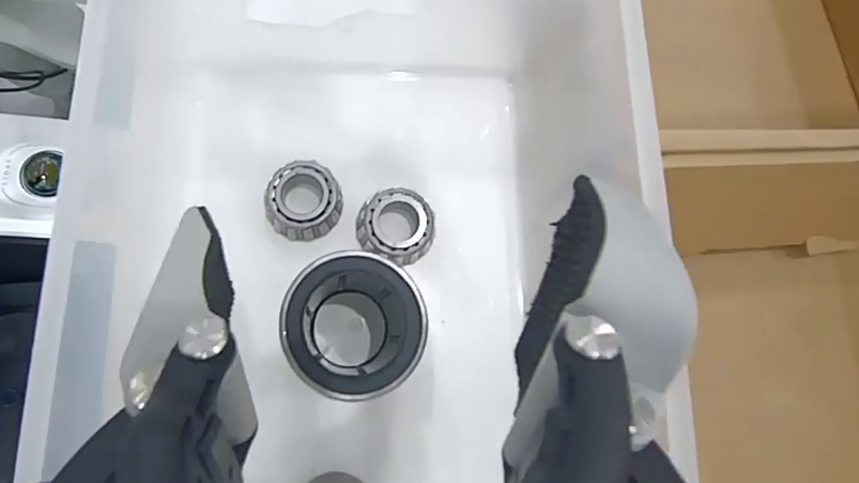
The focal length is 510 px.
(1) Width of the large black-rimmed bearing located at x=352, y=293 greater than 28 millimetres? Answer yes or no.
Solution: yes
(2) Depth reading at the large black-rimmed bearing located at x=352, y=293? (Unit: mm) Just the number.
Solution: 195
